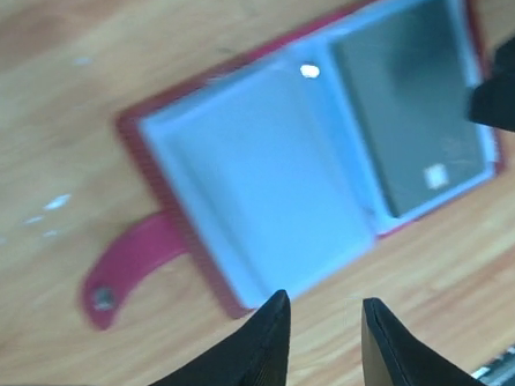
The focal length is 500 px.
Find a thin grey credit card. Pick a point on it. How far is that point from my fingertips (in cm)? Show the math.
Where the fingertips would meet: at (325, 302), depth ~ 14.9 cm
Thin grey credit card: at (398, 58), depth ~ 20.8 cm
Forward = object depth - fingertip depth = 20.8 - 14.9 = 5.9 cm
Right of the fingertips ~ 3.0 cm
Down from the fingertips ~ -9.4 cm
Total distance = sqrt(forward**2 + right**2 + down**2) = sqrt(5.9**2 + 3.0**2 + (-9.4)**2) = 11.5 cm
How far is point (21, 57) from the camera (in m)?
0.17
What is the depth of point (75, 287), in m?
0.21
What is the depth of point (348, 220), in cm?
22.5
